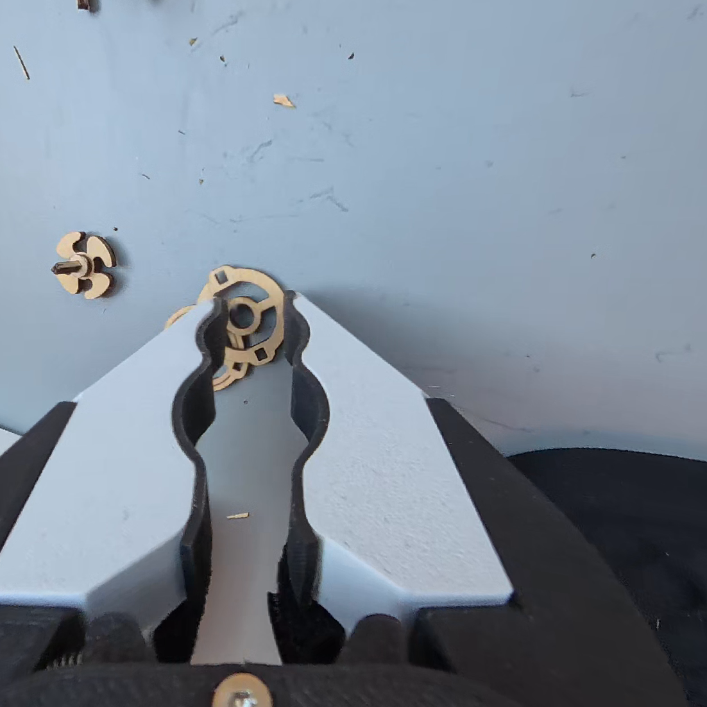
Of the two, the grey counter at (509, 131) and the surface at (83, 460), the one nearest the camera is the surface at (83, 460).
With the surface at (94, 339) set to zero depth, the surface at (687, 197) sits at -2.5 cm.
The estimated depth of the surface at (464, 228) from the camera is 14.7 cm.
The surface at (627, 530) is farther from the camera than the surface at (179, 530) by 7.6 cm.
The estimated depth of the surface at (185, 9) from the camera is 13.7 cm.
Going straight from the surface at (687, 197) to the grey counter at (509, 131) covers 4.4 cm.
